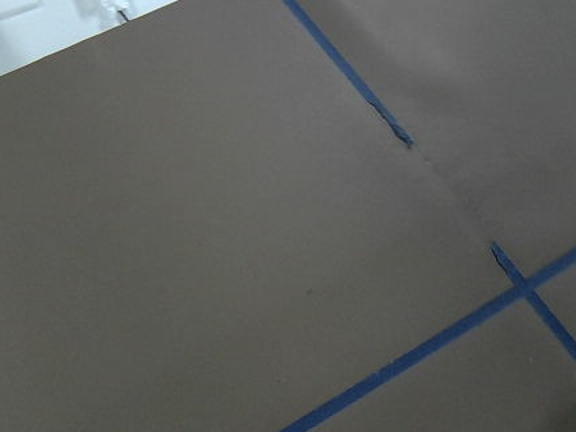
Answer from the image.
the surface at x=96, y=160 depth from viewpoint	51.9 centimeters
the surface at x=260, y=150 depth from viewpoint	52.5 centimeters
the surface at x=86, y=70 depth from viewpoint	56.3 centimeters
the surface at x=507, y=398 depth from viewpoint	43.6 centimeters
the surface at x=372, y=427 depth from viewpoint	42.7 centimeters
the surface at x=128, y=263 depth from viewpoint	47.9 centimeters
